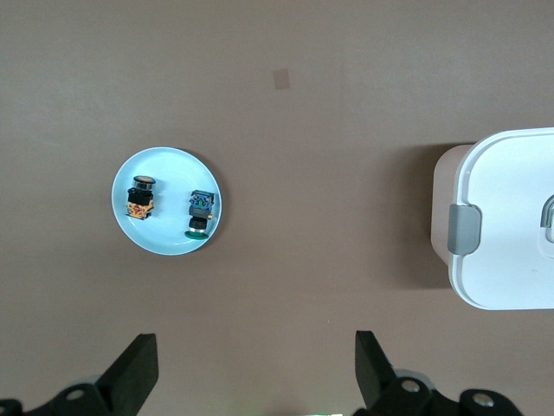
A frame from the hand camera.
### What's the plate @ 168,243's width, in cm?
That'd be about 18.4cm.

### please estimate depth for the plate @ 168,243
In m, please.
Maybe 0.593m.

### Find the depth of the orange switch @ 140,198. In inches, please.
Somewhere near 21.5in.

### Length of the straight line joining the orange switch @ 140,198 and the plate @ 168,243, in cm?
About 9.5cm.

